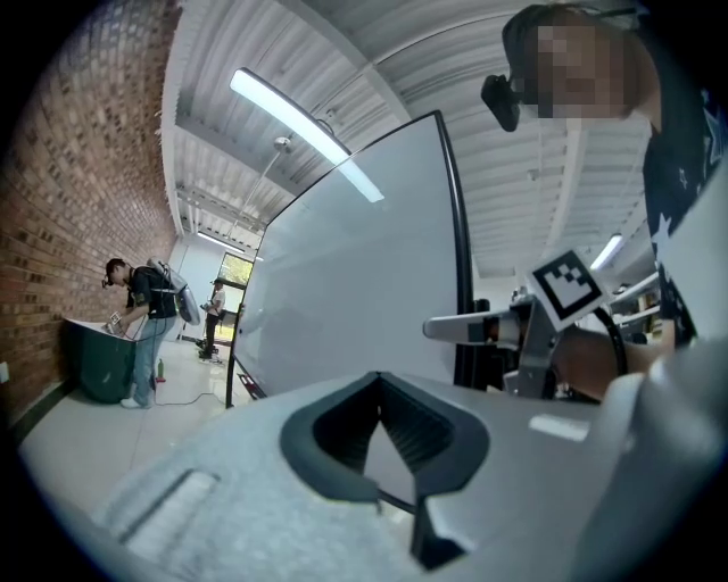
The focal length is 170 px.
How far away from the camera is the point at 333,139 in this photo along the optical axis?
99.9cm

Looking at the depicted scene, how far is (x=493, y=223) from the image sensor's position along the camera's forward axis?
2.01m

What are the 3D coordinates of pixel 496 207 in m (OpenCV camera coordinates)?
(1.625, -1.032, 1.732)

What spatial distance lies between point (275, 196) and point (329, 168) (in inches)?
38.47

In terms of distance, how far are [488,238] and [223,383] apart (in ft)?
14.43

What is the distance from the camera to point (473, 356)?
16.1 cm

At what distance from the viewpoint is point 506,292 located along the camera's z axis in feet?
10.05

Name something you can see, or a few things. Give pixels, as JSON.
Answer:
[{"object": "whiteboard", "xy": [352, 294]}]

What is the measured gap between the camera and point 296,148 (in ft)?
4.60

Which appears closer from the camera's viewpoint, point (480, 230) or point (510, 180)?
point (510, 180)

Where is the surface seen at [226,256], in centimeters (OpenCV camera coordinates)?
(-312.9, -74.0, 317.7)

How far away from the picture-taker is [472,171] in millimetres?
1376

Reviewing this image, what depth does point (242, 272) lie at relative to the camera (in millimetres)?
3475

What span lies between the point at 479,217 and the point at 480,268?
67.70 inches

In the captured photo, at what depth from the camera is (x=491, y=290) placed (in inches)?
128.88

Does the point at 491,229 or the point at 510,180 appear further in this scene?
the point at 491,229

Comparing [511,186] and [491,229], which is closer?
[511,186]

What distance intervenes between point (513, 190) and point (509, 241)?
1.14 meters
